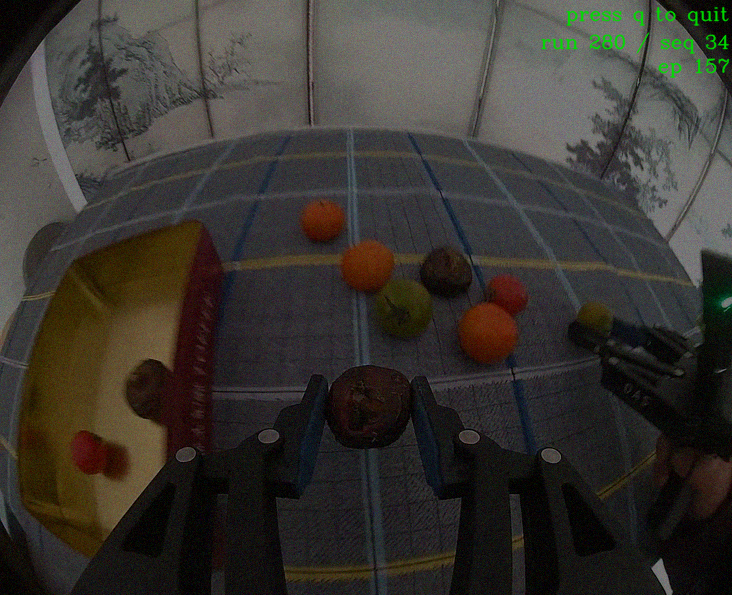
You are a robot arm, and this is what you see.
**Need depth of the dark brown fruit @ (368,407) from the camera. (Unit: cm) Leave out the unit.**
10

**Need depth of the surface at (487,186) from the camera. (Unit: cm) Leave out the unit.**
32

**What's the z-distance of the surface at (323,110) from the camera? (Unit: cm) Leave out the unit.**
66

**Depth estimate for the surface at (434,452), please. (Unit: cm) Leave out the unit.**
7

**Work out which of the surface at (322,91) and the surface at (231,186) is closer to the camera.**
surface at (231,186)

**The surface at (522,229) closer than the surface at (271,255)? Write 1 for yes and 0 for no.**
0

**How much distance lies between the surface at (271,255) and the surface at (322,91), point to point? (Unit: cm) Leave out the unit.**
69

